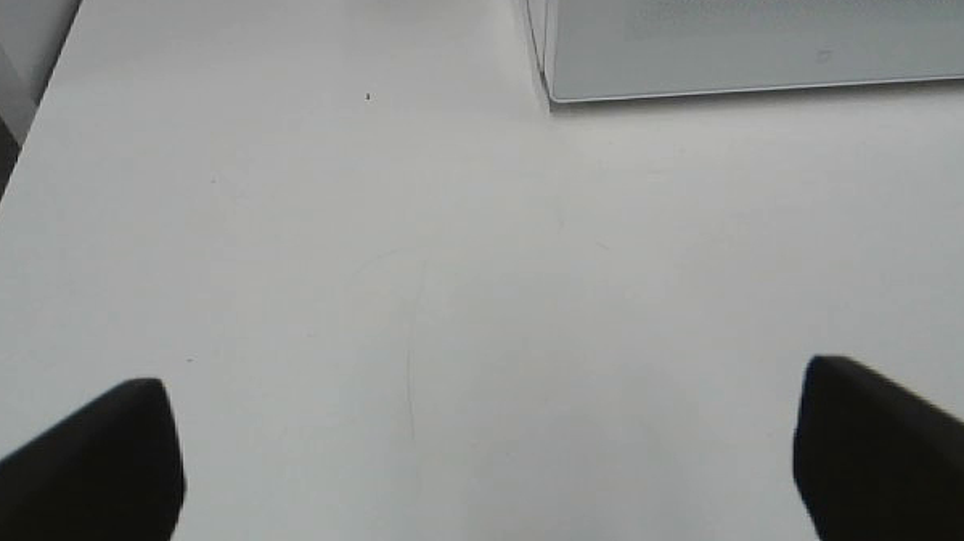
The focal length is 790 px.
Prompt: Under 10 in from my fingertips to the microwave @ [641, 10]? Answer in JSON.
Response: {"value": false}

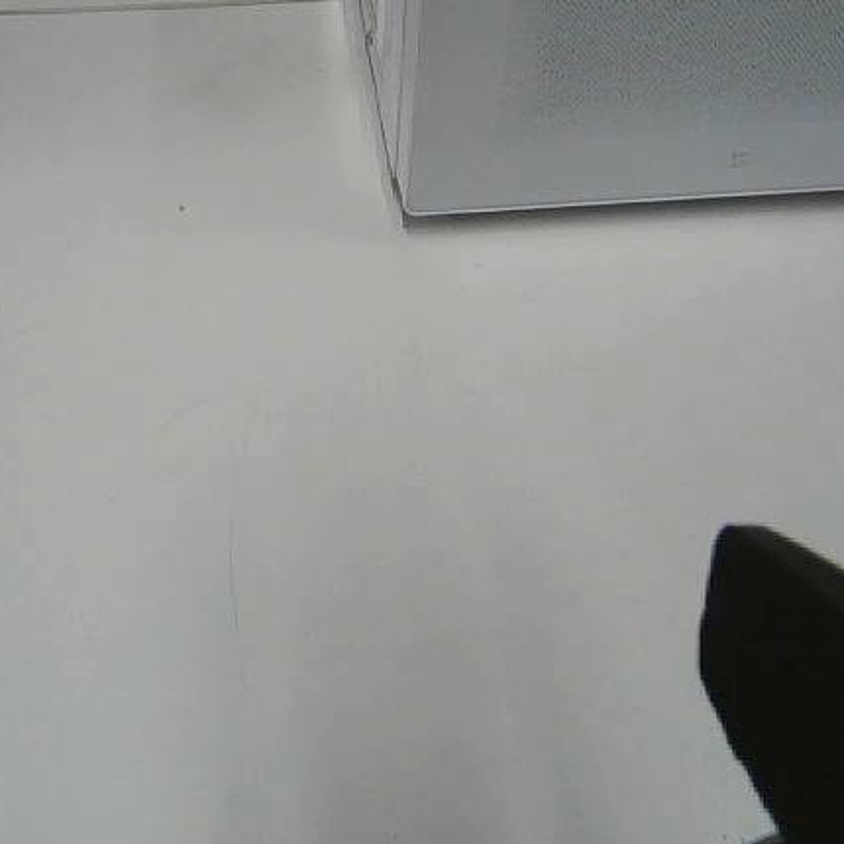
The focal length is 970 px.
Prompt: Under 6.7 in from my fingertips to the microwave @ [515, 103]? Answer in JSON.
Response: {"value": false}

